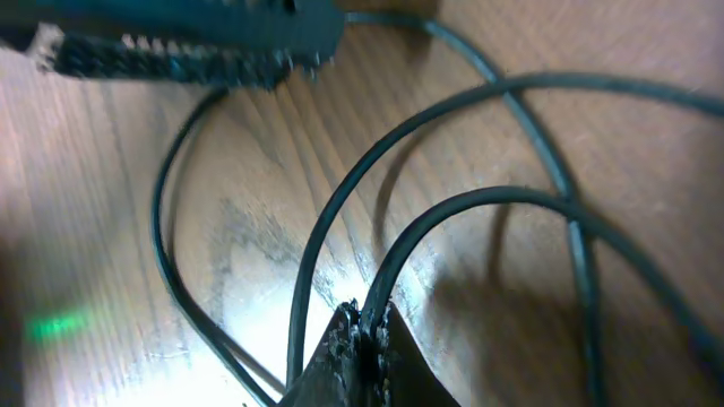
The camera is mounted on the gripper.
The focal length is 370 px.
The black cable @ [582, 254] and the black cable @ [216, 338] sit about 0.140 m from each other.
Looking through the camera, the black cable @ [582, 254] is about 0.111 m away.
